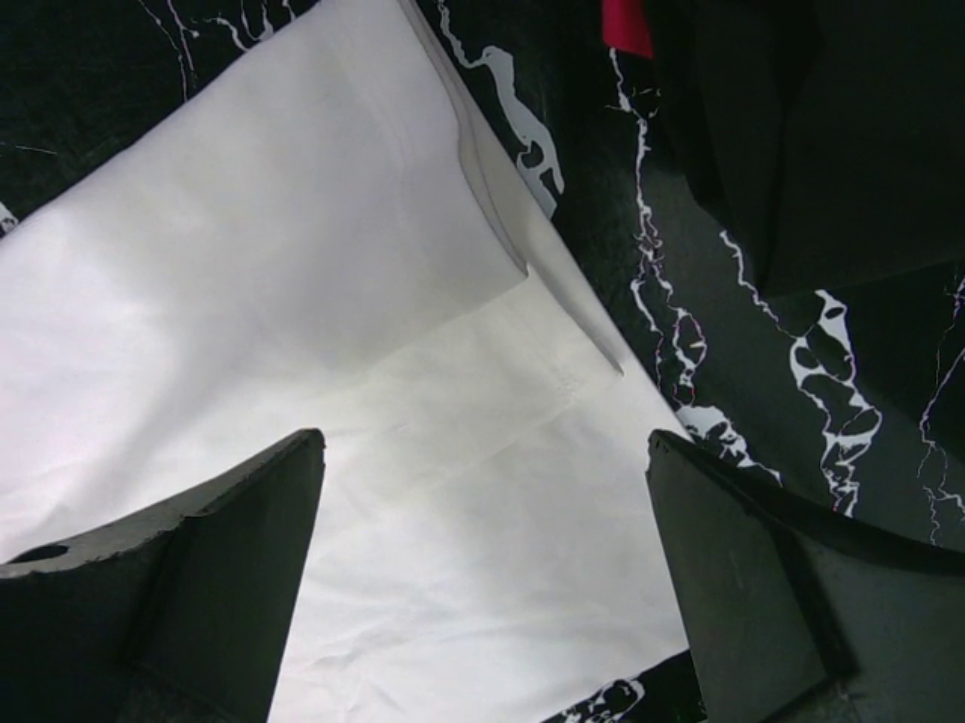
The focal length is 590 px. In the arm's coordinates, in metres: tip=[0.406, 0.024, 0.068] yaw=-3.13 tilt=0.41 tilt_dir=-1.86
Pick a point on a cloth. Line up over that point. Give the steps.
Cloth: pixel (287, 264)
Going straight down, the gripper lands at: (461, 349)
Error right in the image ~ -0.052 m
Error up in the image ~ 0.033 m
Image right, in the arm's axes = (cos(yaw), sin(yaw)) = (cos(-3.13), sin(-3.13)) = (-1.000, -0.012)
Image up, in the arm's axes = (-sin(yaw), cos(yaw)) = (0.012, -1.000)
Move = error right * image right + error up * image up = -0.052 * (-1.000, -0.012) + 0.033 * (0.012, -1.000) = (0.052, -0.032) m
Goal = tip + move = (0.406, 0.024) + (0.052, -0.032) = (0.458, -0.008) m
Distance to move = sqrt(0.052**2 + (-0.032)**2) = 0.061 m
Lined up before moving (within 0.02 m)? 0.061 >= 0.02, so no
